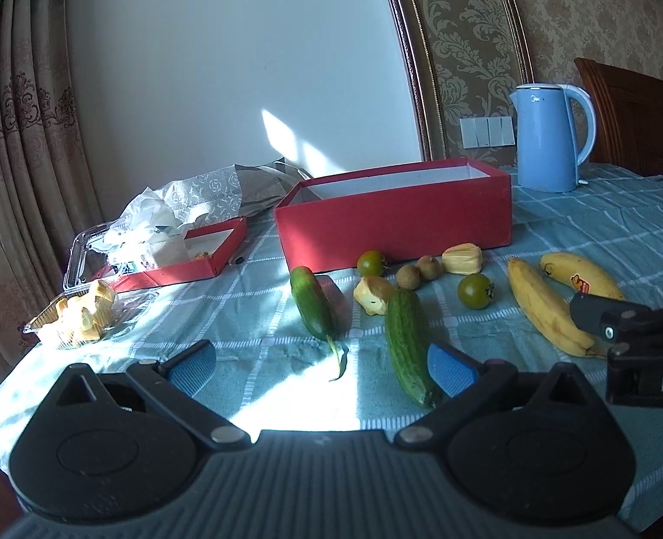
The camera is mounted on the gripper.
Prompt: distance camera point (428, 49)
A. 46.7 centimetres B. 71.4 centimetres C. 109.2 centimetres
Response: B

Prompt: depth of point (592, 349)
A. 19.0 centimetres B. 26.9 centimetres C. 13.4 centimetres D. 9.5 centimetres
Response: A

Prompt: Out of point (552, 337) and point (166, 217), which is closer in?
A. point (166, 217) B. point (552, 337)
Response: B

